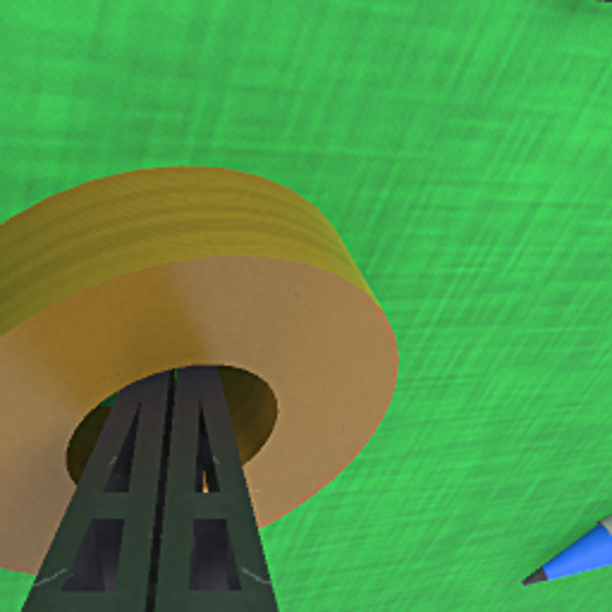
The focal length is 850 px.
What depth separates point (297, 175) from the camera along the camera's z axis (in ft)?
0.41

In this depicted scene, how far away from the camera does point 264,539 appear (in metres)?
0.20

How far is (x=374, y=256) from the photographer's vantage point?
146 mm

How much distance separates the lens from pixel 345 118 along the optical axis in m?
0.12

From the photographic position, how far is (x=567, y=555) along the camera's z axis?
10.14 inches

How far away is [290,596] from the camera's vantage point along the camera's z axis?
227 millimetres

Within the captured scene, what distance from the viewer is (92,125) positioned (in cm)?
10.7

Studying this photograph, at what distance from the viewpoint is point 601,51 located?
0.427ft

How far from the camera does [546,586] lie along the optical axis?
287 millimetres
